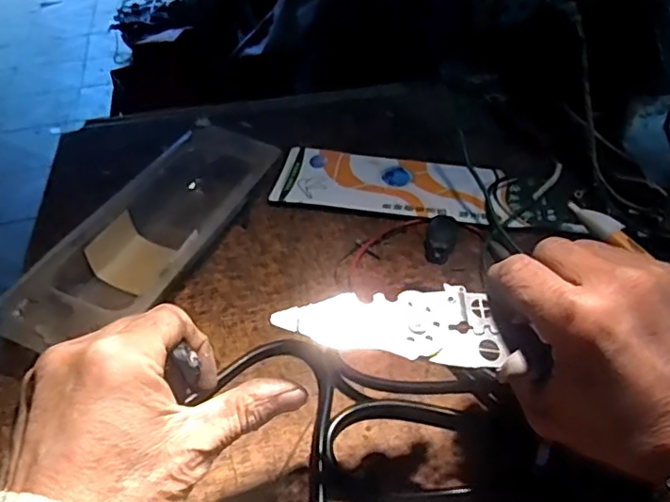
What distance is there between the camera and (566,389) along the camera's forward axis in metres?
0.264

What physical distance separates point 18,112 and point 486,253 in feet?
8.111

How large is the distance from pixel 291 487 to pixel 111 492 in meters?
0.116

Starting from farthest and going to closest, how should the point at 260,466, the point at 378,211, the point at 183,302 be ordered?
the point at 378,211
the point at 183,302
the point at 260,466

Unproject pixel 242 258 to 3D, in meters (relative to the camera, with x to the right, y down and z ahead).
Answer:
(-0.073, 0.006, 0.469)

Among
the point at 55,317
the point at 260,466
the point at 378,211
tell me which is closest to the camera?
the point at 260,466

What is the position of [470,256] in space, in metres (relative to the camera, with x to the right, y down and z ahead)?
(0.107, 0.004, 0.466)

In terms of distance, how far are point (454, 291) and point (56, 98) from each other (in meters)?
2.585

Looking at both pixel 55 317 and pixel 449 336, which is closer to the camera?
pixel 449 336

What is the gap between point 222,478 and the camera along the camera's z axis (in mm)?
336

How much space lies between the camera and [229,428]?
27.6 cm

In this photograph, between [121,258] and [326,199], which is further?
[326,199]

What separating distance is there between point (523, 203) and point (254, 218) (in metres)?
0.229

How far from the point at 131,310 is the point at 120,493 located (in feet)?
0.525

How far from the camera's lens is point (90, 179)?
54.9 centimetres

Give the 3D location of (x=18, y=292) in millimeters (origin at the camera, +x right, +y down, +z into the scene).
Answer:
(-206, 27, 393)

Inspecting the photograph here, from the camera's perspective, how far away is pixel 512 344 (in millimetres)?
286

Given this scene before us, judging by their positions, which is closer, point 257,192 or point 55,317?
point 55,317

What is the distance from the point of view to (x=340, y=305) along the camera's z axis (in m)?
0.290

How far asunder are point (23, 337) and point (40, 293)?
0.030 m

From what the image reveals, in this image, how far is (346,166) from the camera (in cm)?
55.4

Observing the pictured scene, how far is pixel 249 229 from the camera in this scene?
1.624ft

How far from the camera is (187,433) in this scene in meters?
0.266
